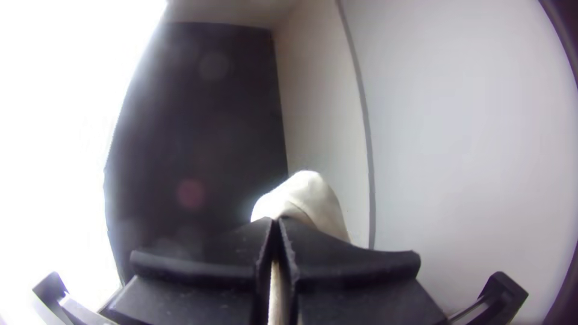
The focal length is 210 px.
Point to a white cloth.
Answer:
(309,195)

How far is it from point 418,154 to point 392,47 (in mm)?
368

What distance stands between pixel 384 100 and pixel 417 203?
357 millimetres

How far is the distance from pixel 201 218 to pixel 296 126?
2.294 feet

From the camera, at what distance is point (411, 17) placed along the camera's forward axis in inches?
16.66

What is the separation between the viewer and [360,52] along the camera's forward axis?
657mm

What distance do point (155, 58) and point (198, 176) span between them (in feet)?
2.32

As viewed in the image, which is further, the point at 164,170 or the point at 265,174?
the point at 265,174

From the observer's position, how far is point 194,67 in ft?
3.26

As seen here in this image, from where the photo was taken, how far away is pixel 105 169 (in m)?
0.79

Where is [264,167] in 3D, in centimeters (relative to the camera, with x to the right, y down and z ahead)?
(-5.4, 0.2, 115.2)

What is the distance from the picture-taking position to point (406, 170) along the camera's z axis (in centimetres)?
56.9

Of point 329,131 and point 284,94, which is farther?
point 284,94

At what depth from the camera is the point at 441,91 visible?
414 mm

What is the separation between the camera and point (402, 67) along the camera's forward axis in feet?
1.70

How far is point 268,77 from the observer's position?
1178 millimetres

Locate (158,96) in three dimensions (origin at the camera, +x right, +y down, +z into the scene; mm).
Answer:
(-606, -365, 916)

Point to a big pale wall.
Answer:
[469, 121]

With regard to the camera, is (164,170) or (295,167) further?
(295,167)
